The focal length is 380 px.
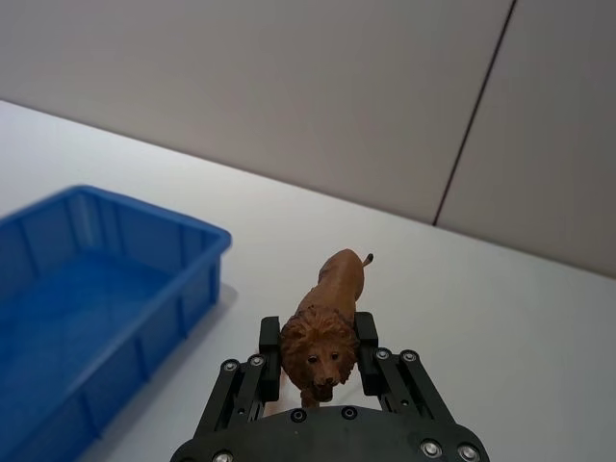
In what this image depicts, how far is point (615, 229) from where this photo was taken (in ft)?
1.58

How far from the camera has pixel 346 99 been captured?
1.697ft

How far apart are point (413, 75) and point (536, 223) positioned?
262 mm

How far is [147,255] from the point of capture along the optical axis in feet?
1.25

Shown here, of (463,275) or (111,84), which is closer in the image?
(463,275)

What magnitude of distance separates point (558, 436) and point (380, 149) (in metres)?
0.38

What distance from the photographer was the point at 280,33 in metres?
0.50

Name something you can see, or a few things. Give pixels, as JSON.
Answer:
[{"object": "brown lion", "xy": [335, 289]}]

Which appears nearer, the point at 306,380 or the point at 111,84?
the point at 306,380

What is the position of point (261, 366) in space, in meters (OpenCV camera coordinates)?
(-0.017, 0.051, 0.142)

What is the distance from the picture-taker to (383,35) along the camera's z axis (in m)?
0.46

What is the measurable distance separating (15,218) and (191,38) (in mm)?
363

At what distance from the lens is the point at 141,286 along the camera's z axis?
364mm

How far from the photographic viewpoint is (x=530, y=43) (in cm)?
41.4

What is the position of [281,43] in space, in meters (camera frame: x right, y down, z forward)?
(-0.033, -0.253, 0.507)

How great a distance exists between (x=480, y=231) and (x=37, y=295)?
541mm

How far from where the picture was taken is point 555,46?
408mm

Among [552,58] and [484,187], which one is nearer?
[552,58]
